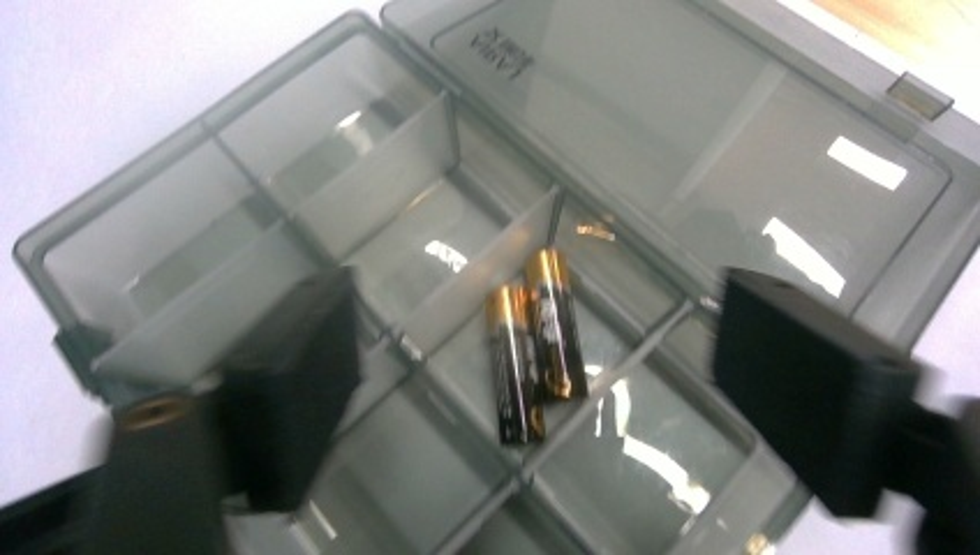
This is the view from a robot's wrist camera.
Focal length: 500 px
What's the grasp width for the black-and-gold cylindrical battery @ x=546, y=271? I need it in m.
My estimate is 0.013 meters.
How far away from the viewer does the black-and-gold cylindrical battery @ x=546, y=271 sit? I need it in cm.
16.3 centimeters, roughly.
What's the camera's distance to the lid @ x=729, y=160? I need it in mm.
188 millimeters from the camera.
